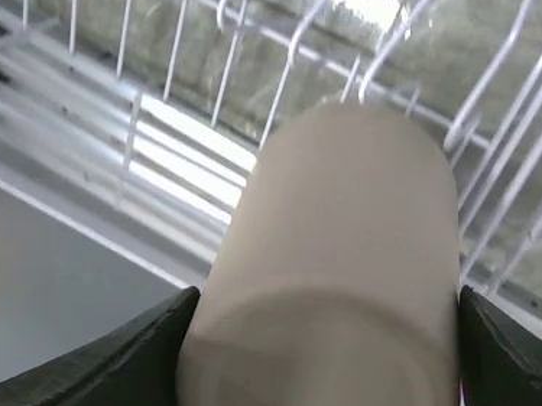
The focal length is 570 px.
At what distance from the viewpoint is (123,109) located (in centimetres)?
35.8

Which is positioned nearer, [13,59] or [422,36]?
[422,36]

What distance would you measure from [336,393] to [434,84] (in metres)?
0.197

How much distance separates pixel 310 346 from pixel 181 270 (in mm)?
134

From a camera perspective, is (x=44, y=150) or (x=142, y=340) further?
(x=44, y=150)

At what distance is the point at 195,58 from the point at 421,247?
0.224 meters

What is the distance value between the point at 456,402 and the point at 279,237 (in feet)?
0.172

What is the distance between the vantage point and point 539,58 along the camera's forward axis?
0.247 meters

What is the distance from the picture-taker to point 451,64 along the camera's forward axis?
0.870ft

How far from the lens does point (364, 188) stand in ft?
0.469

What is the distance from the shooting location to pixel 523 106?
259mm

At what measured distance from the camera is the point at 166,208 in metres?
0.377

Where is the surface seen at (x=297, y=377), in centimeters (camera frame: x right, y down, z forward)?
(0.5, 3.6, 11.6)

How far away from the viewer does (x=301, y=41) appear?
0.961 ft

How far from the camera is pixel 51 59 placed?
36.4 cm

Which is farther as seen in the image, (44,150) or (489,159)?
(44,150)

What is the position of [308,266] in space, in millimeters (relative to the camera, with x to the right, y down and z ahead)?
(8, 13, 117)

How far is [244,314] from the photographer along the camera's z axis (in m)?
0.115

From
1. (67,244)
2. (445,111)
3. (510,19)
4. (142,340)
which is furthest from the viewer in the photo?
(67,244)

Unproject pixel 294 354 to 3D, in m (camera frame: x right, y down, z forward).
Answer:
(0.005, 0.031, 0.115)

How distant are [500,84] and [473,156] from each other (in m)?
0.039

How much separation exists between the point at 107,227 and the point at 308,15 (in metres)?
0.138

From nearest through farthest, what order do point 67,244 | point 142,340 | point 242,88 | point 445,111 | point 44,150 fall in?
point 142,340, point 445,111, point 242,88, point 44,150, point 67,244
